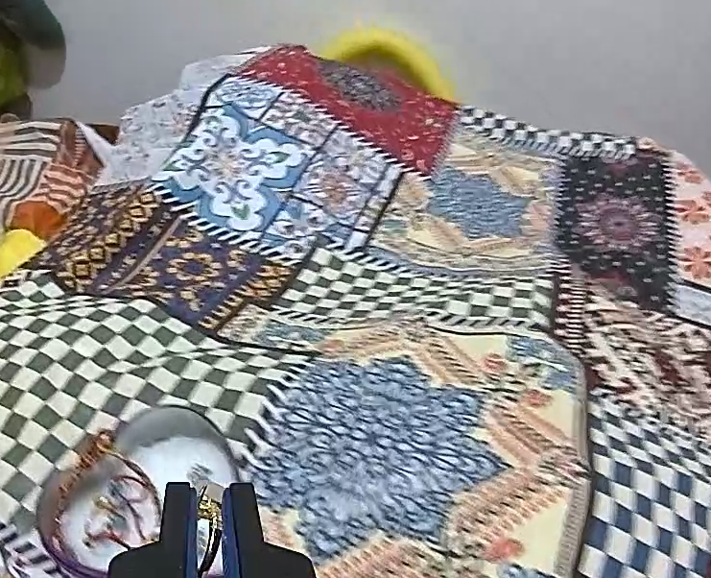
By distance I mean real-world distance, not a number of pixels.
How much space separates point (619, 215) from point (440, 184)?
8.37 inches

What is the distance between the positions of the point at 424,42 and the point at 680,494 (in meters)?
1.217

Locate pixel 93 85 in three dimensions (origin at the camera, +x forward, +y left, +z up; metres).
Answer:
(1.528, 0.719, 0.609)

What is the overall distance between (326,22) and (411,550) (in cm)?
130.3

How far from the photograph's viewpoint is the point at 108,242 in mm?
443

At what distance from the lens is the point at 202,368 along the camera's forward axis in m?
0.342

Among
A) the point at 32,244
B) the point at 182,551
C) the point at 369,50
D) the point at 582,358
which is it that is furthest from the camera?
the point at 369,50

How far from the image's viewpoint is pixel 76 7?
1.374m

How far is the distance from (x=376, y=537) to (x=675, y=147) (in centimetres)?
136.2

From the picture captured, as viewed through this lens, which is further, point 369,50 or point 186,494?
point 369,50

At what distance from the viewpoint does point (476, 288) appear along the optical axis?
1.425 ft

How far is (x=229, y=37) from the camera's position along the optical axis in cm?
137.8

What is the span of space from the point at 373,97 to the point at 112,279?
16.34 inches

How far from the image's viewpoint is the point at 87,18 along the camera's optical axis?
139.6 centimetres

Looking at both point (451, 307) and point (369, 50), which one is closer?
point (451, 307)

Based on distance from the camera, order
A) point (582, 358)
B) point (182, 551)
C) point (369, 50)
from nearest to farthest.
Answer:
point (182, 551)
point (582, 358)
point (369, 50)

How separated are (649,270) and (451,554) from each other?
17.22 inches

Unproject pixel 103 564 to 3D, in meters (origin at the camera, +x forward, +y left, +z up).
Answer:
(0.217, 0.104, -0.118)

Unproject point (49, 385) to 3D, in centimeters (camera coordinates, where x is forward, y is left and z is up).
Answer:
(31.0, 17.7, -5.5)

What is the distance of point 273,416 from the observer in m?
0.313

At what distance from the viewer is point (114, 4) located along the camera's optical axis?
136.2 centimetres

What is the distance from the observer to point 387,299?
0.458m

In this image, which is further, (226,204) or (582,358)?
(226,204)
